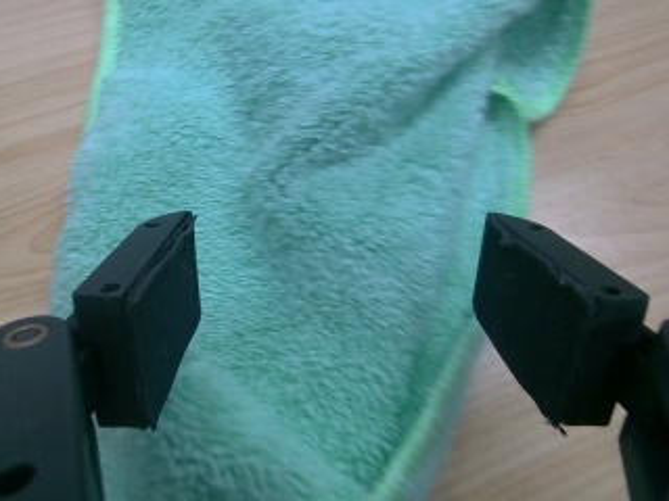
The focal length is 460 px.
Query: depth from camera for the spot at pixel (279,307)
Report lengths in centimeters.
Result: 11.4 centimeters
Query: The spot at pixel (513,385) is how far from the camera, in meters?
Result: 0.124 meters
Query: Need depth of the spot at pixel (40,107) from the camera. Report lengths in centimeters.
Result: 15.5 centimeters
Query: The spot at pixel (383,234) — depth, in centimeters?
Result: 12.8 centimeters
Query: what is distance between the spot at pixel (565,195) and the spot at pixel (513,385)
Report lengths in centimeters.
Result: 6.6 centimeters
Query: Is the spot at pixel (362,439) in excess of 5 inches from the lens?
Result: No
